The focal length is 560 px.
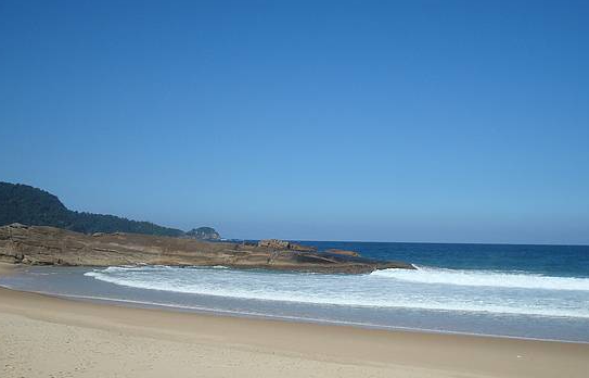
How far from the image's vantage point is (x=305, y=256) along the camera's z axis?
39553 millimetres

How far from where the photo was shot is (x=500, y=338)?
554 inches

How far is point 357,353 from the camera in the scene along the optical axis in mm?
11919

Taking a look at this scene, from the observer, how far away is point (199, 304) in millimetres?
20232

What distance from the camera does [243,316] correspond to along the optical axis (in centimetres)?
1725

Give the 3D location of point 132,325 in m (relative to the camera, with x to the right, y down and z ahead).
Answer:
(-4.34, 3.66, 14.89)

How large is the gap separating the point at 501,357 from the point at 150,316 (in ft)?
32.9

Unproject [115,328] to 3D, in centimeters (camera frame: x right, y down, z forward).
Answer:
(-456, 356, 1412)

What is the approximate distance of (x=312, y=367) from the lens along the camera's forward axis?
10.2 metres

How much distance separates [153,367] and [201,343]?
2871 millimetres

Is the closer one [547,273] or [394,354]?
[394,354]

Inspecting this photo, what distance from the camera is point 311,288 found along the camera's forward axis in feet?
87.3

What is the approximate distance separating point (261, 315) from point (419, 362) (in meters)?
7.29

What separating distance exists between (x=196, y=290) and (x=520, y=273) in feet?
95.0

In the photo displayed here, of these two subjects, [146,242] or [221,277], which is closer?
[221,277]

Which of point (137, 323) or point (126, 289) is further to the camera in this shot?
point (126, 289)

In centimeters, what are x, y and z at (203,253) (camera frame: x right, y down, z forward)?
(-667, 474, 4064)

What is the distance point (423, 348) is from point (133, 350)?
21.0 feet

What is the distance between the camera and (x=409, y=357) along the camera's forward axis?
1168 cm

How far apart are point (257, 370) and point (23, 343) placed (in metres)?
4.88

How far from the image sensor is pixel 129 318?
16.0m

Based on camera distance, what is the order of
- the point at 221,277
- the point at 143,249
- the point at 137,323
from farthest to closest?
the point at 143,249
the point at 221,277
the point at 137,323

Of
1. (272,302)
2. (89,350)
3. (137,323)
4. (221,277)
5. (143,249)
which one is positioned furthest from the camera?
(143,249)
